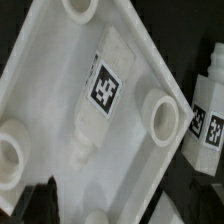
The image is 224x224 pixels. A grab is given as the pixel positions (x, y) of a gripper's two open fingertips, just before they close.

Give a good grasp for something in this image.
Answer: [[74, 76], [114, 120]]

